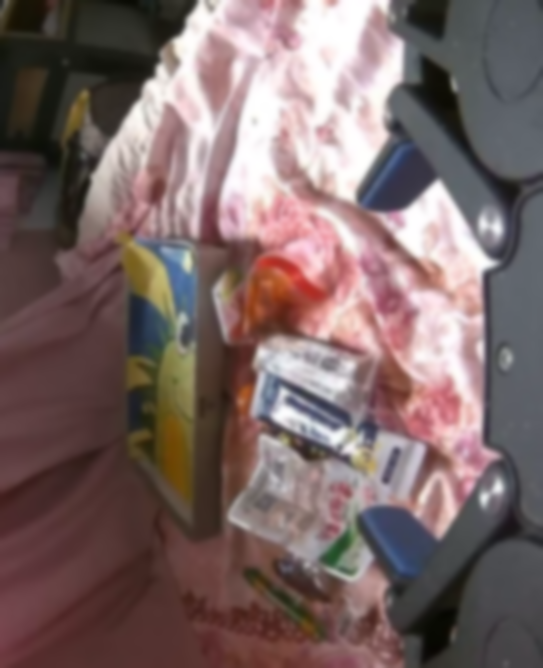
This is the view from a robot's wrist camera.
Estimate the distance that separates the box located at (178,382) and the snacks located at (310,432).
26.9 cm

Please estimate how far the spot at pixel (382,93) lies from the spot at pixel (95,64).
73.6 cm

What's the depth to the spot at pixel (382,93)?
31.3 cm

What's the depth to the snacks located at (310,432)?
36.3 cm

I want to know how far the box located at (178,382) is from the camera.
58.4 cm

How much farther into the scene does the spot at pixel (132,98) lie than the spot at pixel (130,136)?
14.7 cm

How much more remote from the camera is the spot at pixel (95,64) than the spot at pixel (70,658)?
21.2 cm

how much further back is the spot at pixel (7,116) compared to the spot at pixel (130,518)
11.3 cm

